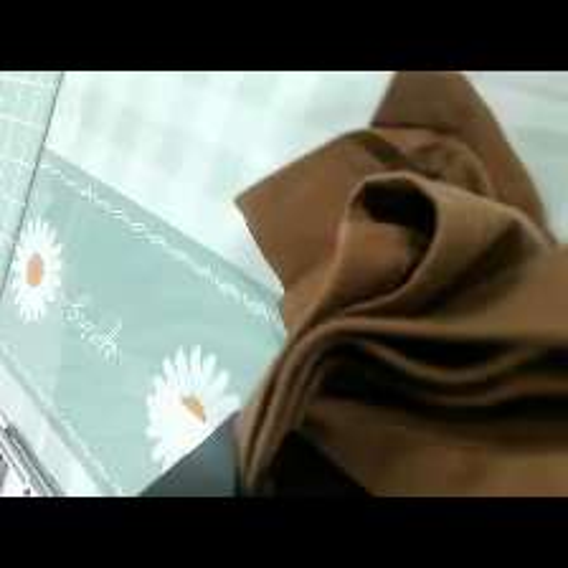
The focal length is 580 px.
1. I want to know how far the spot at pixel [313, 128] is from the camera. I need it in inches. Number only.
15.9
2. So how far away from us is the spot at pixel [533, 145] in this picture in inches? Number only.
12.1
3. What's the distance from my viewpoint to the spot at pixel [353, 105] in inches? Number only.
15.0
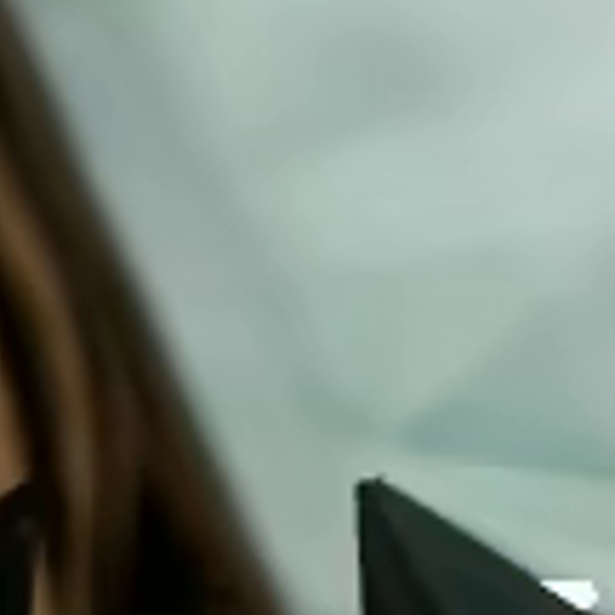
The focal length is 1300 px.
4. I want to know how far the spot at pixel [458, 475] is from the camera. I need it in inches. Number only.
6.8
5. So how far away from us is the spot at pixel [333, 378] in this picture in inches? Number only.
6.9
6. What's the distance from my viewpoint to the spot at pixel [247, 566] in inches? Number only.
7.7
